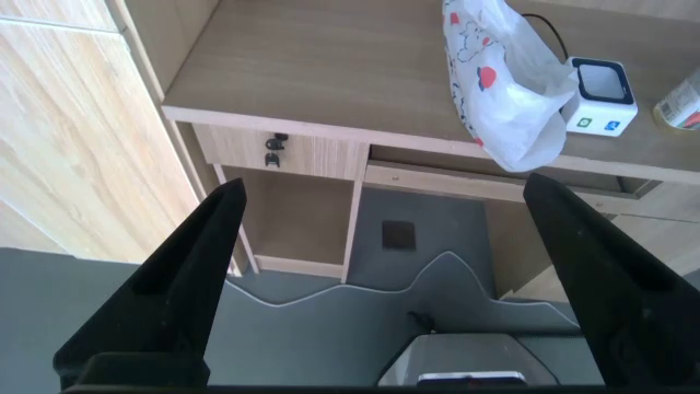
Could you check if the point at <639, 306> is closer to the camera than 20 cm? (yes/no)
Yes.

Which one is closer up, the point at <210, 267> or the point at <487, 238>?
The point at <210, 267> is in front.

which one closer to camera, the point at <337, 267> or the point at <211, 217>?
The point at <211, 217> is nearer.

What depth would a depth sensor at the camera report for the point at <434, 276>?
Roughly 111.2 cm from the viewpoint.

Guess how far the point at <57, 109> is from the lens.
Its depth is about 52.4 cm.

